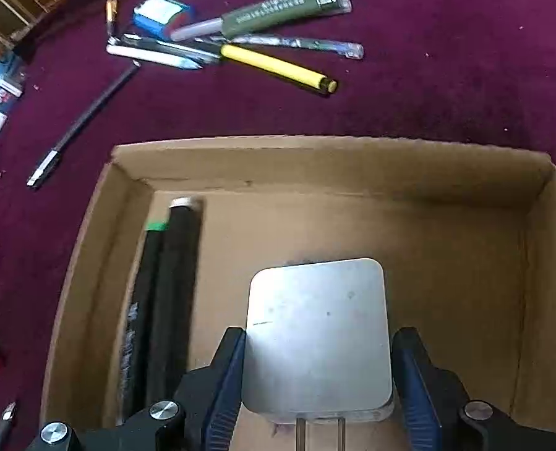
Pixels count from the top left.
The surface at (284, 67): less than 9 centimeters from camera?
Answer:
No
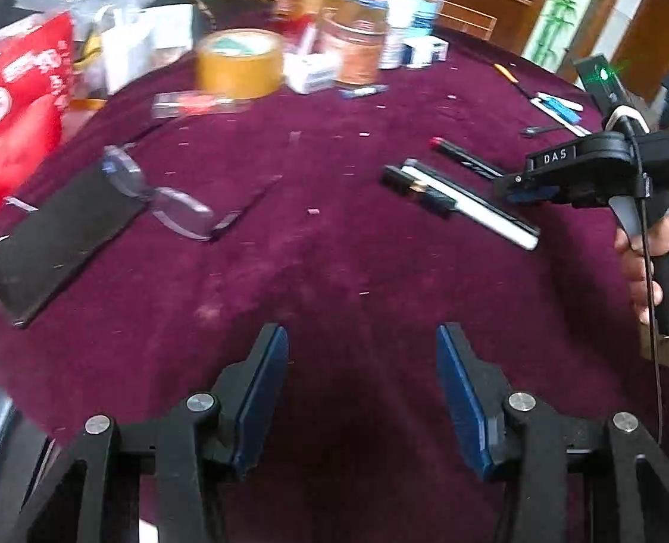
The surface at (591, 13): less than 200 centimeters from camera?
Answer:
Yes
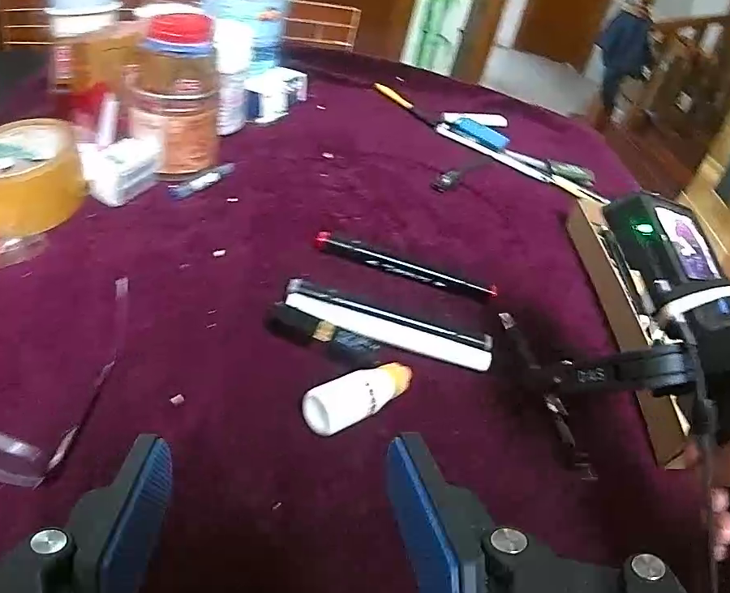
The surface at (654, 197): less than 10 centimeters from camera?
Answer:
No
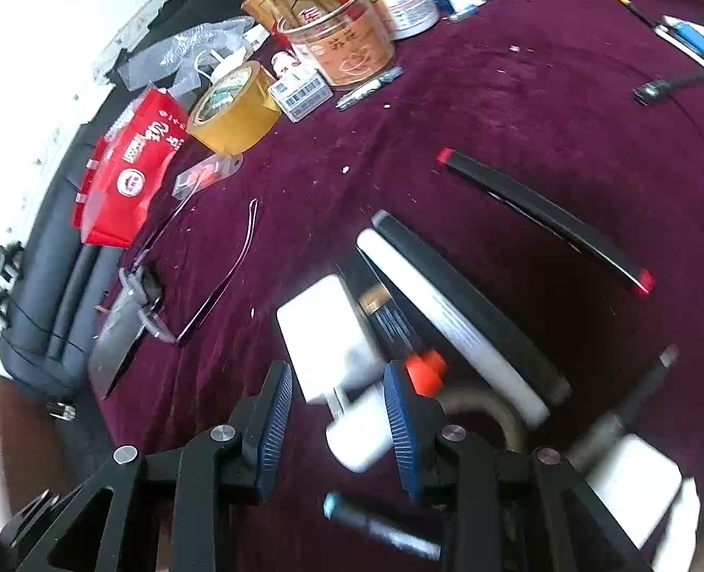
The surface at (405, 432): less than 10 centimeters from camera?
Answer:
Yes
